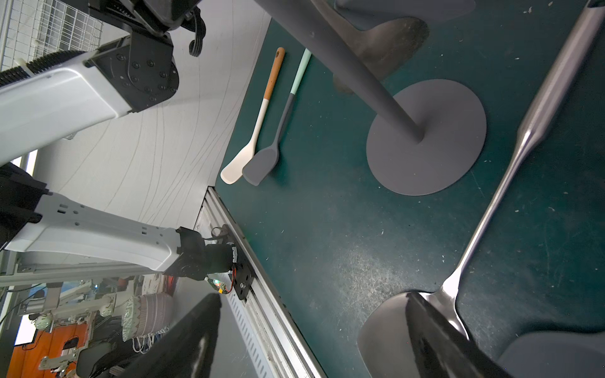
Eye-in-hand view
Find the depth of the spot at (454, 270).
0.222 metres.
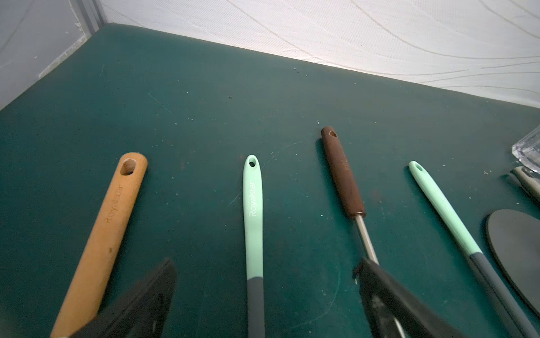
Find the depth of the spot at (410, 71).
0.424 metres.
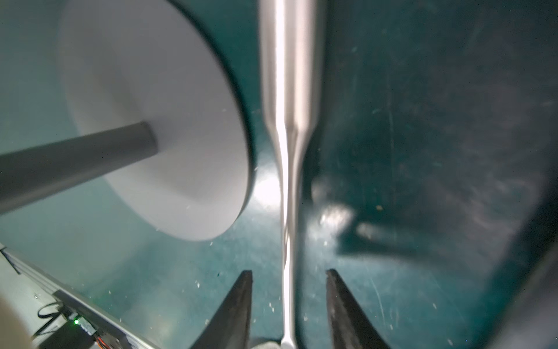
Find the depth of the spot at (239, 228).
0.124 metres.
